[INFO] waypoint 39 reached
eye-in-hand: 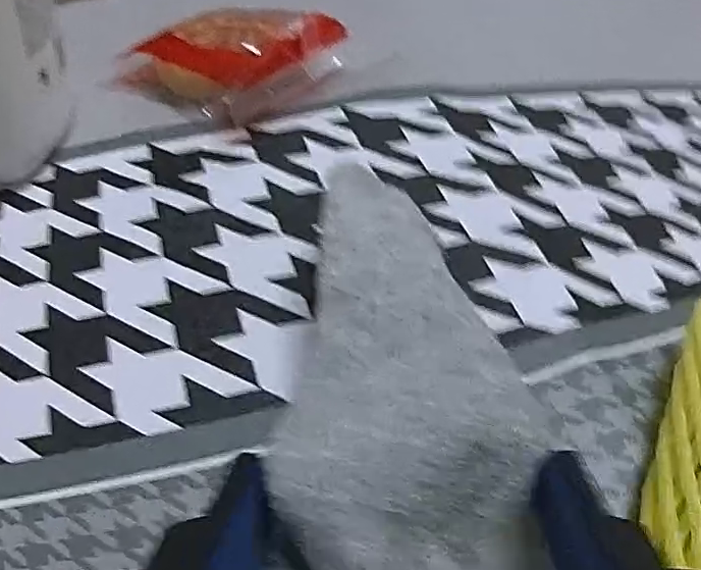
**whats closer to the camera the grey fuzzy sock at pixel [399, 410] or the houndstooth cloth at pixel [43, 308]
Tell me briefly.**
That would be the grey fuzzy sock.

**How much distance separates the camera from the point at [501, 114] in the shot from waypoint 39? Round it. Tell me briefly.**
Maybe 24 cm.

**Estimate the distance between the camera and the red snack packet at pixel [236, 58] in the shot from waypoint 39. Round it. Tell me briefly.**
It's roughly 22 cm from the lens.

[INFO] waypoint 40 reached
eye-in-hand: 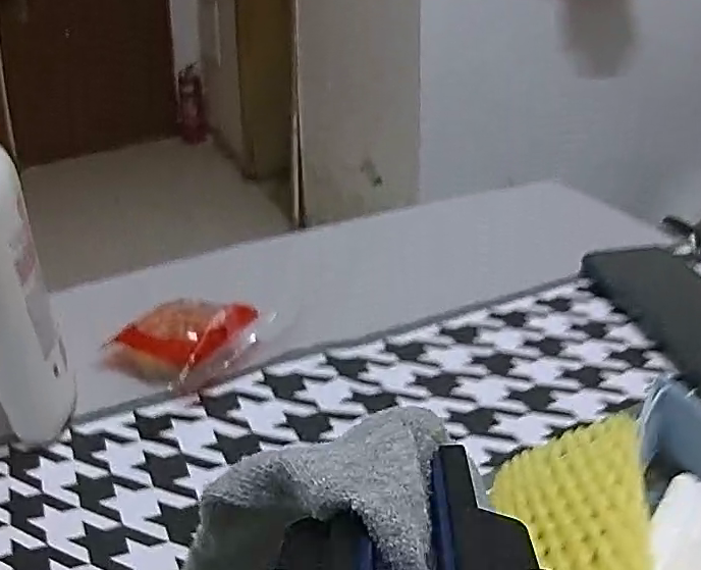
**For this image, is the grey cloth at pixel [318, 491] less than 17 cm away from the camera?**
Yes

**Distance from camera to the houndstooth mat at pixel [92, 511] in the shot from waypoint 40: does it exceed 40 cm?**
No

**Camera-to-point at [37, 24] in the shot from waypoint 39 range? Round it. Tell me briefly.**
18 cm.

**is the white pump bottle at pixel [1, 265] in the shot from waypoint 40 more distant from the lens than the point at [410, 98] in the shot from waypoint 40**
No

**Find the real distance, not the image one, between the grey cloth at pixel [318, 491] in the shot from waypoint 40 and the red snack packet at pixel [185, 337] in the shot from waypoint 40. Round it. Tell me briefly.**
Around 25 cm.

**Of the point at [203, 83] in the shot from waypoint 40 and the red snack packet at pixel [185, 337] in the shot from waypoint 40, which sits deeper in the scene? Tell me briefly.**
The point at [203, 83] in the shot from waypoint 40.

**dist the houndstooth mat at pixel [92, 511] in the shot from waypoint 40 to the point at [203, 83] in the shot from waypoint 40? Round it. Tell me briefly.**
Roughly 360 cm.

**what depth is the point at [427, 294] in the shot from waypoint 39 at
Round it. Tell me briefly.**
Maybe 14 cm.

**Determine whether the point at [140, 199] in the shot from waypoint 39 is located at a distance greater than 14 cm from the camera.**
Yes

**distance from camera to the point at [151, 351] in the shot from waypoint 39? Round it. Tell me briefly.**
Around 16 cm.

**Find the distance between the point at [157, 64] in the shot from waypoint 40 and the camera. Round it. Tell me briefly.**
Close to 349 cm.

